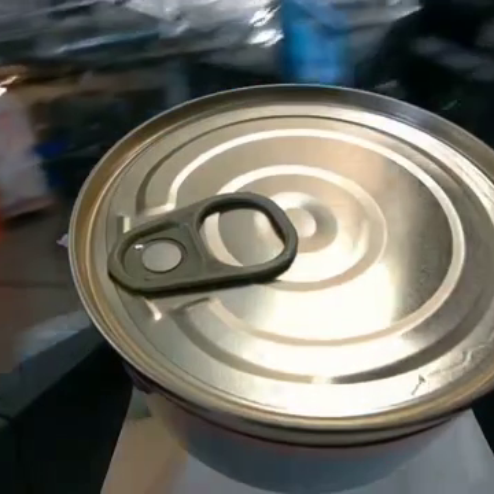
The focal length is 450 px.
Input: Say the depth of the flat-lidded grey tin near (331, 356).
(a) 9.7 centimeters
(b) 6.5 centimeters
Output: b
